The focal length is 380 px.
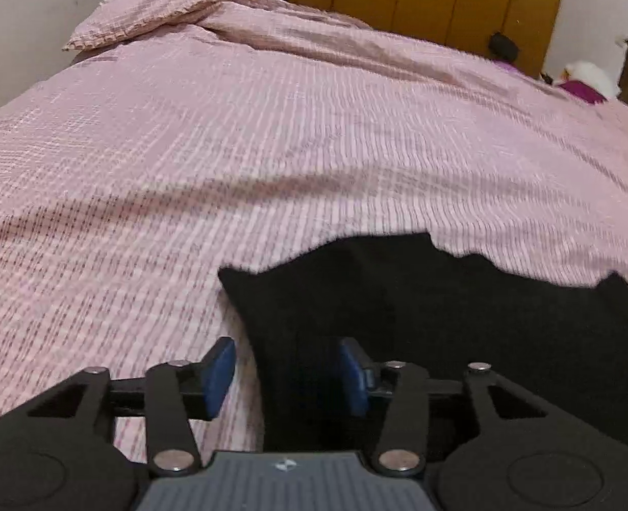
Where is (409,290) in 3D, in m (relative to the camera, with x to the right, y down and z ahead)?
(0.069, 0.025, 0.269)

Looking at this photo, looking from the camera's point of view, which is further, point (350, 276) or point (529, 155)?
point (529, 155)

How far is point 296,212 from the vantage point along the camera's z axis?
1.072 ft

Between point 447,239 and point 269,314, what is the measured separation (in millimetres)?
190

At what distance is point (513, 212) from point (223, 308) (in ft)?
1.113

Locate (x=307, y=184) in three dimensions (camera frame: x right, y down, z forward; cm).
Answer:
(-0.5, -6.4, 34.4)

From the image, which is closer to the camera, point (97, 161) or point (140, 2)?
point (97, 161)

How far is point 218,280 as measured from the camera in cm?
25.3

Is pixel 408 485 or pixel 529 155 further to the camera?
pixel 529 155

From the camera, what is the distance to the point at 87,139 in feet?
1.201

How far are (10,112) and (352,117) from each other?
52.6 cm

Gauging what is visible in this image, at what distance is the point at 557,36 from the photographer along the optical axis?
2.165 m

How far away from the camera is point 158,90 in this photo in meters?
0.503

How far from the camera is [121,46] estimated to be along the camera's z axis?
67.1 cm

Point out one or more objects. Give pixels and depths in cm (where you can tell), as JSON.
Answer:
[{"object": "pink checked bed cover", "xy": [236, 166]}, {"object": "black small garment", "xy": [466, 335], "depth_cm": 24.8}]

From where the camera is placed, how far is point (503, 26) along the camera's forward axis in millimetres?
2282

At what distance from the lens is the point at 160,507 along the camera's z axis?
0.153ft

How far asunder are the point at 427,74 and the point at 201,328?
0.821m
